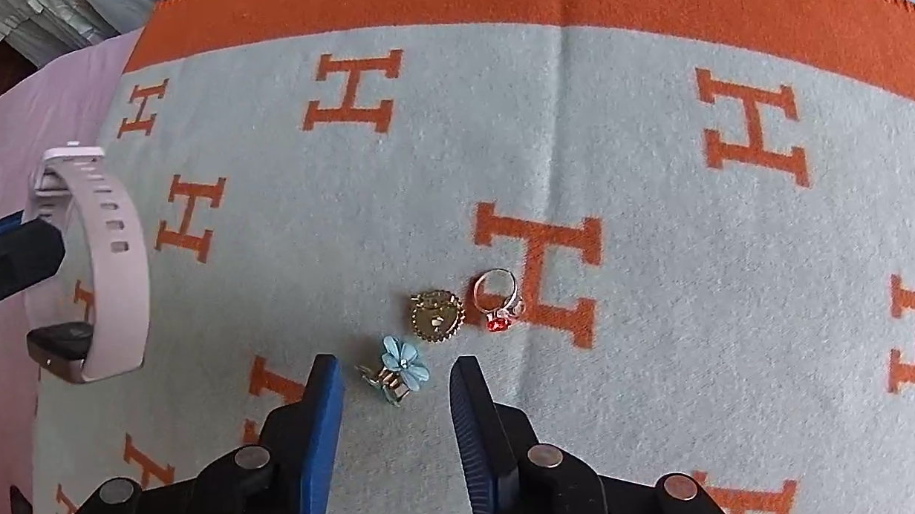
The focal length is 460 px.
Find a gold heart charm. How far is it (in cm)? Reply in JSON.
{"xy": [436, 315], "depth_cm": 15.9}
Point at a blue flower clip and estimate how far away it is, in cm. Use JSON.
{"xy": [399, 371], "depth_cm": 15.2}
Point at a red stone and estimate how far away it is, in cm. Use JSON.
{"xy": [499, 300], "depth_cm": 15.4}
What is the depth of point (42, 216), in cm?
11.3
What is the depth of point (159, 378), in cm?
20.9
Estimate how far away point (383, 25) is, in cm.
20.5
